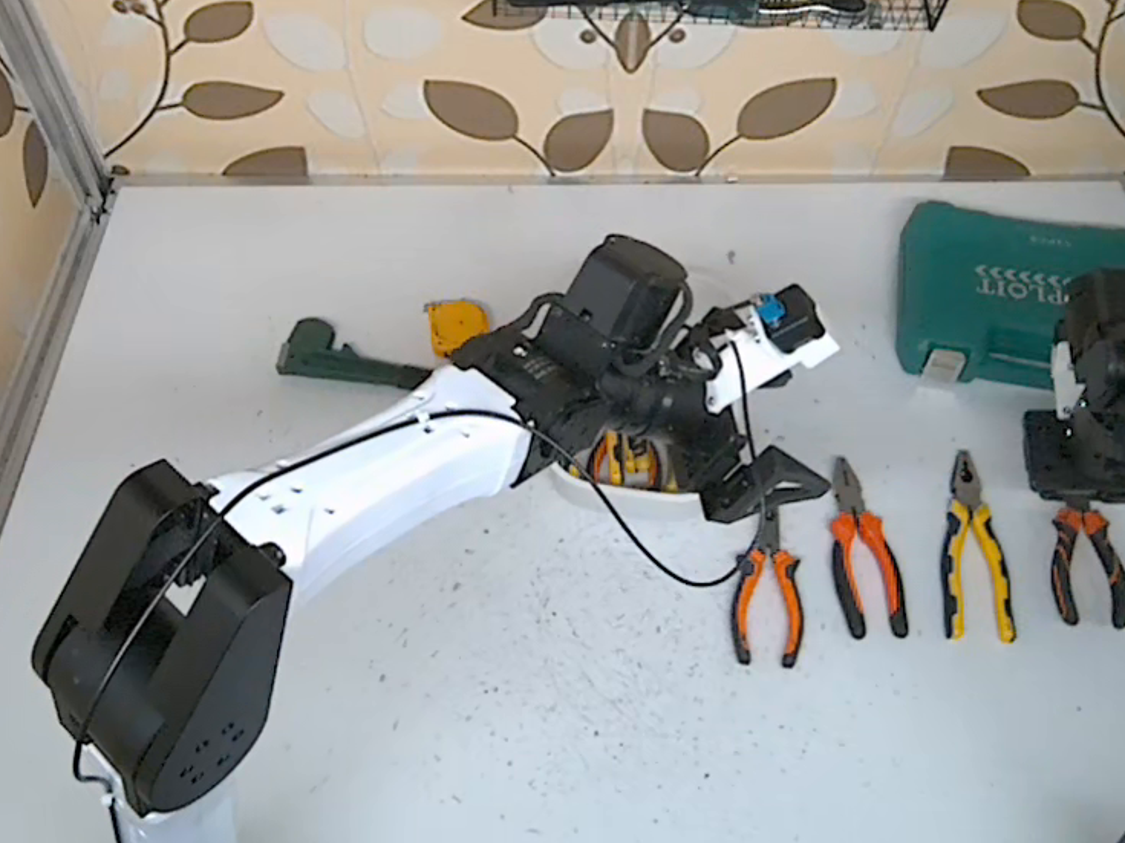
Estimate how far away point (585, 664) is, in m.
0.90
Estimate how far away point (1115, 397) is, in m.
0.73
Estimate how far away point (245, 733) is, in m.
0.50
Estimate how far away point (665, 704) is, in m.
0.88
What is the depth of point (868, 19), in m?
0.91
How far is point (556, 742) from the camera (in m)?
0.86
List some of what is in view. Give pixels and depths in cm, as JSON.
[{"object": "orange combination pliers", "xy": [851, 519], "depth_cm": 96.1}, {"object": "orange long nose pliers", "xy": [752, 560], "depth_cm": 93.5}, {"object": "green pipe wrench", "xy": [309, 348], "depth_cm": 107.0}]
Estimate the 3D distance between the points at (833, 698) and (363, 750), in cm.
36.5
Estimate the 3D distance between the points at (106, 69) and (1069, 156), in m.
1.03
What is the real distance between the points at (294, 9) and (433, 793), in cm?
71.6
